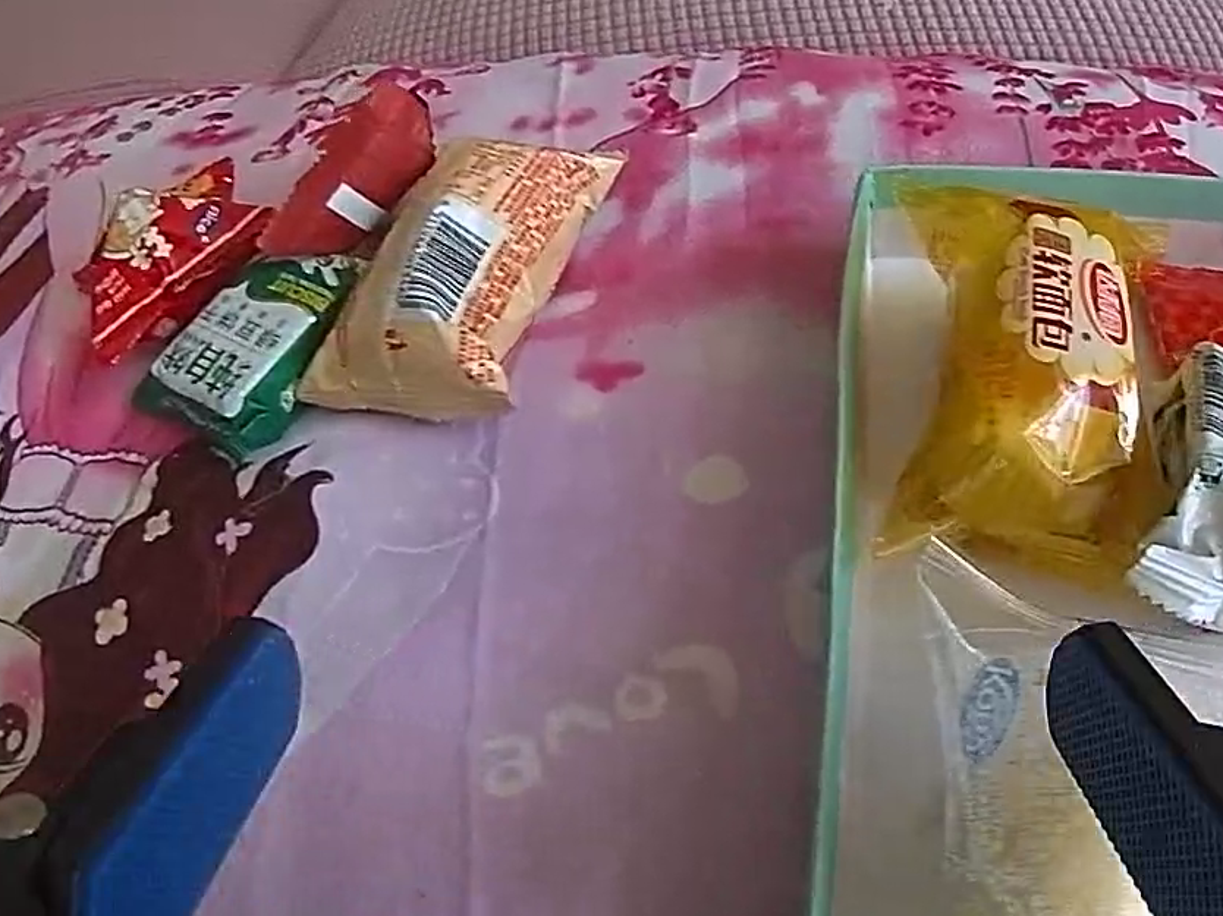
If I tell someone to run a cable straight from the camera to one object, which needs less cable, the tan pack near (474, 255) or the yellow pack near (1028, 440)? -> the yellow pack
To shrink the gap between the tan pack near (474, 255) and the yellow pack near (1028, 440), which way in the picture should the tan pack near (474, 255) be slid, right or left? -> right
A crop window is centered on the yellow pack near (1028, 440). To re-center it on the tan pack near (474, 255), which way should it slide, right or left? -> left
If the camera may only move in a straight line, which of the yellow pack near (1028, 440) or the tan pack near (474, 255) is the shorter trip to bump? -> the yellow pack
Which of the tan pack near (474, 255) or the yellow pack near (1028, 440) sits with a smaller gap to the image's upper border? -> the tan pack
